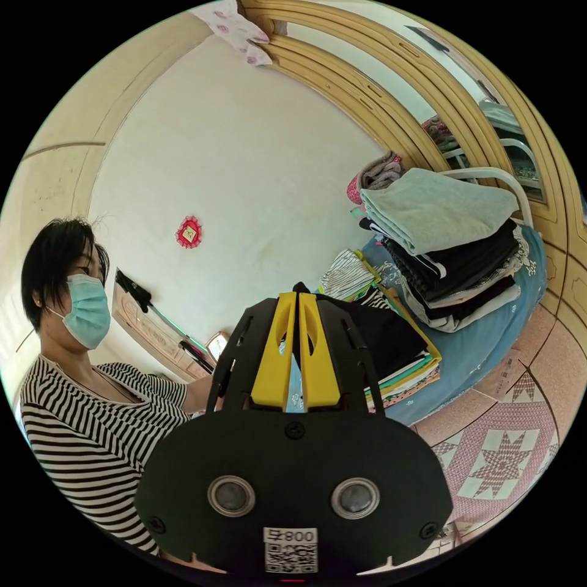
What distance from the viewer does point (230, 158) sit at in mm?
1412

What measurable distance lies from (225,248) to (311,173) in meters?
1.31

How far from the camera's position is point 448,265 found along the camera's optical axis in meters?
0.52

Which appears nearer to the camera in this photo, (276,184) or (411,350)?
(411,350)

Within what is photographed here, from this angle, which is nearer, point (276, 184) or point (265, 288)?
point (276, 184)

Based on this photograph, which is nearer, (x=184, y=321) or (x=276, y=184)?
(x=276, y=184)

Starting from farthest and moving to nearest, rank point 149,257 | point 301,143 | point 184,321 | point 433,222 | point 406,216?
point 184,321, point 149,257, point 301,143, point 406,216, point 433,222

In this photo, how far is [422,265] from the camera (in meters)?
0.67

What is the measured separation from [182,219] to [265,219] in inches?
41.82

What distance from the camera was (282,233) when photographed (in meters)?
1.87

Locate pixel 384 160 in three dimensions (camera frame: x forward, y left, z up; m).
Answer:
(0.955, -0.684, 1.054)

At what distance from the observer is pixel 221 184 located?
155.4 cm

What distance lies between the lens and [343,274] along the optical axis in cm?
180.1

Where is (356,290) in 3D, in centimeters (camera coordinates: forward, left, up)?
(154.6, -56.6, 7.7)

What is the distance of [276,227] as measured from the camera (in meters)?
1.84

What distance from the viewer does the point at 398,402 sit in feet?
2.48

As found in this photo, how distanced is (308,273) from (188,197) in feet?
5.75

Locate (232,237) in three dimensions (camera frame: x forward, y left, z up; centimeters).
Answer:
(187.1, 75.3, 71.7)

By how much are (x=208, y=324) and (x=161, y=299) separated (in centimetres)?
91.9

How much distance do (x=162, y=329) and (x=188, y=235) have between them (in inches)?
81.94

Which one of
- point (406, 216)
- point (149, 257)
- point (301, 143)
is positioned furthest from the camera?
point (149, 257)

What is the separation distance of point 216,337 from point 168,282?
1.15m

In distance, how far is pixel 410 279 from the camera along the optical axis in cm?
79.0
